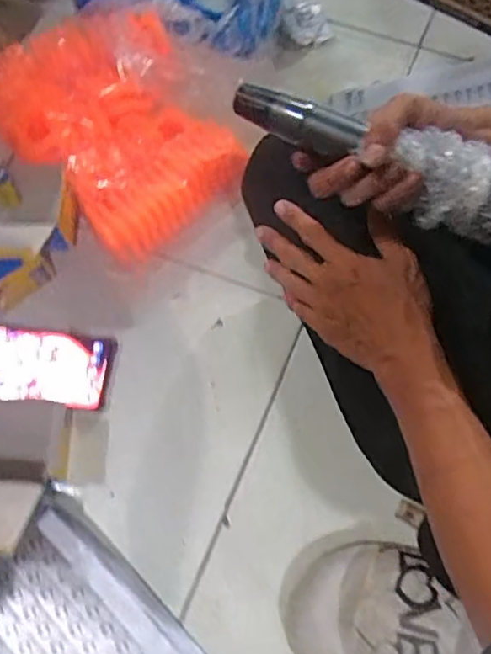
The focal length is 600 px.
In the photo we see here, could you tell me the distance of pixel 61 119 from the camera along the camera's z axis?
0.623 m

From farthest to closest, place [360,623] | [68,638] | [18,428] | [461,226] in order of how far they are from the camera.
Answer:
[18,428], [68,638], [360,623], [461,226]

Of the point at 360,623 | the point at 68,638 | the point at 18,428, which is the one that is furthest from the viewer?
the point at 18,428

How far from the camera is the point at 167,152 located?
0.645 m

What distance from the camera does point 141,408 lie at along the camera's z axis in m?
0.605

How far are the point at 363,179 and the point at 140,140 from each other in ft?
1.036

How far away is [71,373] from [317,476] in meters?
0.262

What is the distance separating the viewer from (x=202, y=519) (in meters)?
0.577

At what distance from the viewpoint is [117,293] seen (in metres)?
0.639

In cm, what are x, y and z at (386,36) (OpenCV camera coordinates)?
(18.3, -37.7, 76.1)

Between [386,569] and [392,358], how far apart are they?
0.601 feet

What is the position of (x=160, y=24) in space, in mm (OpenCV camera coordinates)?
(-97, -347, 685)

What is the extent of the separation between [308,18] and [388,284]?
0.481 m

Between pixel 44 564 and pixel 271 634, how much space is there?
212mm

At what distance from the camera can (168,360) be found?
622 mm

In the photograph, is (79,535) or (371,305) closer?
(371,305)

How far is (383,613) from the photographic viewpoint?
46.5 centimetres

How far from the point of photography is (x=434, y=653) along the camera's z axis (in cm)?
44.3

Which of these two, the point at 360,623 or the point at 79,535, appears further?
the point at 79,535

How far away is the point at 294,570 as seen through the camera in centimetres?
54.2

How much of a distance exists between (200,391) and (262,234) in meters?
0.185

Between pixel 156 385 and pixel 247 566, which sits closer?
pixel 247 566

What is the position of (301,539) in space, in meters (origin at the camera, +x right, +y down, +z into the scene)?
(0.051, 0.195, 0.552)
